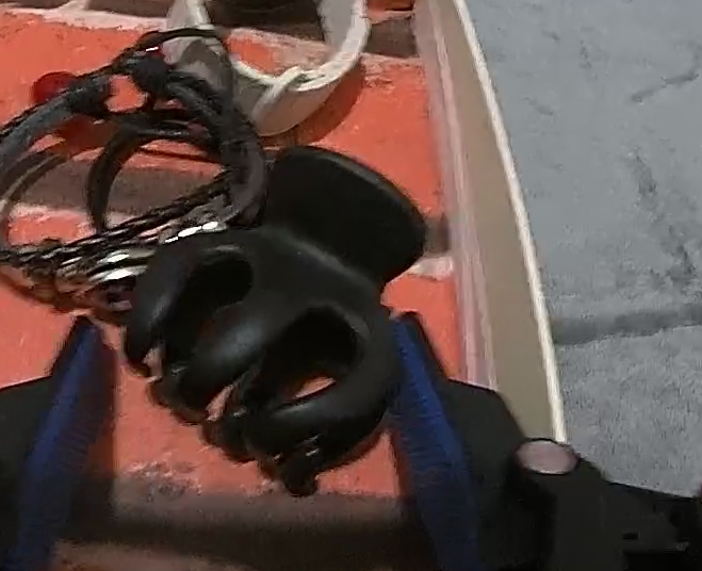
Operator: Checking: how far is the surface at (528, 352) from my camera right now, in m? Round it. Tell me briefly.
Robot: The surface at (528, 352) has a depth from the camera of 0.12 metres.
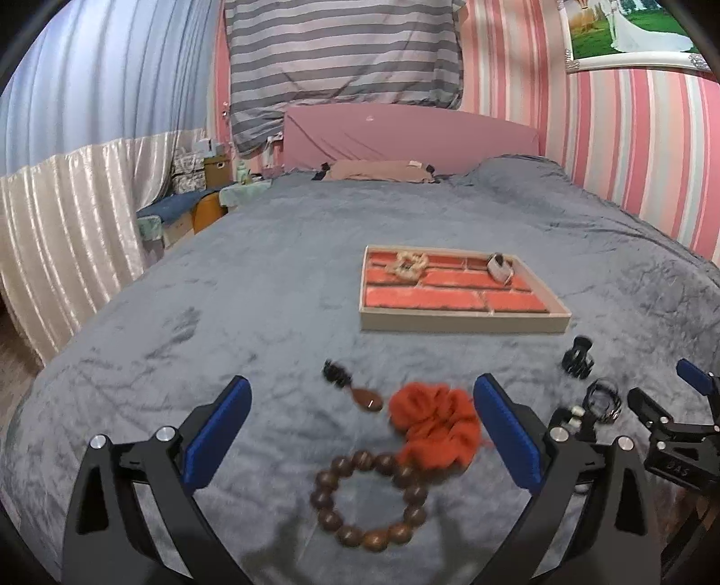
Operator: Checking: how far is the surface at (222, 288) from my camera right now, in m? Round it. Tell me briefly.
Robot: The surface at (222, 288) has a depth from the camera of 0.47 metres.
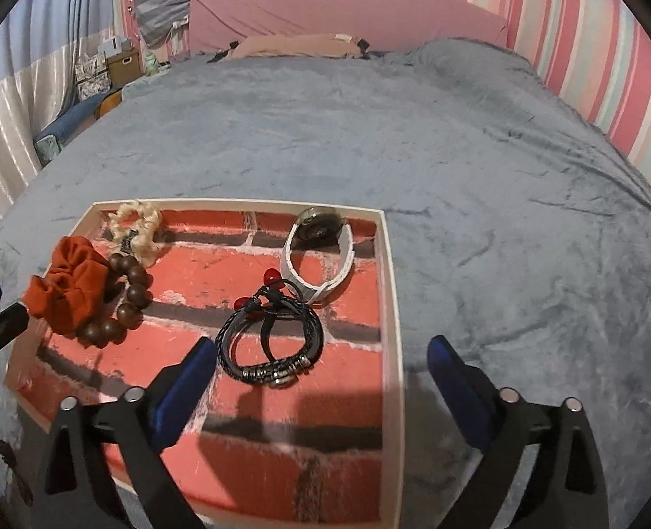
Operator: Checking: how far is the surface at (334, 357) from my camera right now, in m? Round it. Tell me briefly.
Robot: The surface at (334, 357) has a depth from the camera of 0.18 metres.
